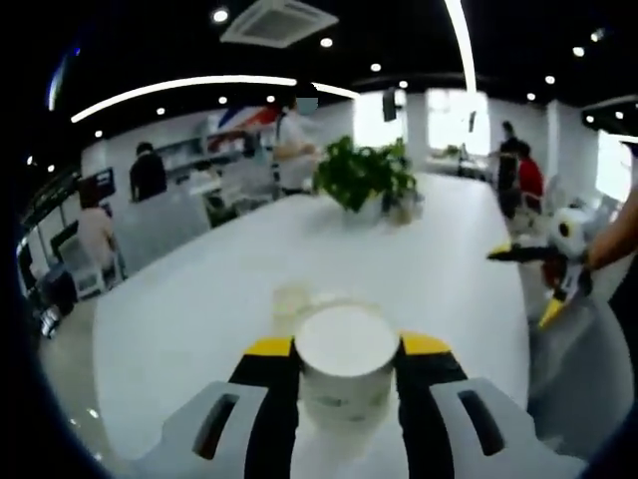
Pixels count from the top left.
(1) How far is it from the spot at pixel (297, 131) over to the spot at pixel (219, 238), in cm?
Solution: It's about 93.0 cm.
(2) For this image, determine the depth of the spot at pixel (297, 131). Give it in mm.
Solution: It's roughly 1295 mm from the lens.
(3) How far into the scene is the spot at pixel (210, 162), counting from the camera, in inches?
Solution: 157.2 in.
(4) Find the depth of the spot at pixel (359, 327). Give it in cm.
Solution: 9.9 cm, roughly.
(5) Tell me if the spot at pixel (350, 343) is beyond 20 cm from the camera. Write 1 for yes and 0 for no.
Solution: 0
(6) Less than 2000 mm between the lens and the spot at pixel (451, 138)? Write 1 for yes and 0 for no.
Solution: 0
